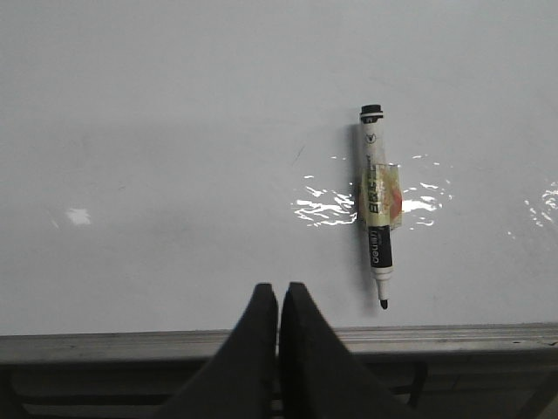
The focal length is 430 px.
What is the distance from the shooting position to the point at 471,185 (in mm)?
310

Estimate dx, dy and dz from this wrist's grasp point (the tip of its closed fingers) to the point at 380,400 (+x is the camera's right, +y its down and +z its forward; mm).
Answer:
(16, -1, -50)

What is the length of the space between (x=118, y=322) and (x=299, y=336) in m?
0.254

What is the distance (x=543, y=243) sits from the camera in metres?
0.313

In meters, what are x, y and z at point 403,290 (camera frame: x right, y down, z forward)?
(0.089, 0.071, 0.311)

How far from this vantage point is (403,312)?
312mm

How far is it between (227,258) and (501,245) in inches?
7.76

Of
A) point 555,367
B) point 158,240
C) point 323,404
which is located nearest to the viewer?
point 323,404

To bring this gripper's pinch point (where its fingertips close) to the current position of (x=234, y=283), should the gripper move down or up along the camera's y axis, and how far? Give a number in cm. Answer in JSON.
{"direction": "down", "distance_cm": 3.1}

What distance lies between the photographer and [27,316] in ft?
0.984

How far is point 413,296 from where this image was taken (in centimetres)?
31.2

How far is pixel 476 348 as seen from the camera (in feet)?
1.018

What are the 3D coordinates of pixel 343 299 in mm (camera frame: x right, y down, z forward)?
(46, 77, 309)

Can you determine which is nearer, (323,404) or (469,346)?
(323,404)

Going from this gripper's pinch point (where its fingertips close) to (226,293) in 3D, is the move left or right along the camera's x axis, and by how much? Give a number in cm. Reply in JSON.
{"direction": "left", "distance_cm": 3.7}

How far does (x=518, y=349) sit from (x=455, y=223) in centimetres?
10.1

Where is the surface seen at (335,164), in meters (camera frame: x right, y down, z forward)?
(0.040, -0.020, 0.307)

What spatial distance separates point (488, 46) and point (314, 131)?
0.453 feet

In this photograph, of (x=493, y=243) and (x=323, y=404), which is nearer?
(x=323, y=404)

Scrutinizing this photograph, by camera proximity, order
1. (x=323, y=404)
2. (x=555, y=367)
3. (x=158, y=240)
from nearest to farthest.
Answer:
(x=323, y=404)
(x=158, y=240)
(x=555, y=367)

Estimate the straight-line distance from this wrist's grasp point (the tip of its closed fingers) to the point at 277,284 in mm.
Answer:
192

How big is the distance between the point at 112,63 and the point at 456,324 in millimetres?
307

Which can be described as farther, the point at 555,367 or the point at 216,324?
the point at 555,367

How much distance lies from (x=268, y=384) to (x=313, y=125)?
0.249 m

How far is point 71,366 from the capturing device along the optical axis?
0.300 m

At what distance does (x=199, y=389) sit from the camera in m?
0.067

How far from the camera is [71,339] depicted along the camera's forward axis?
30.0 centimetres
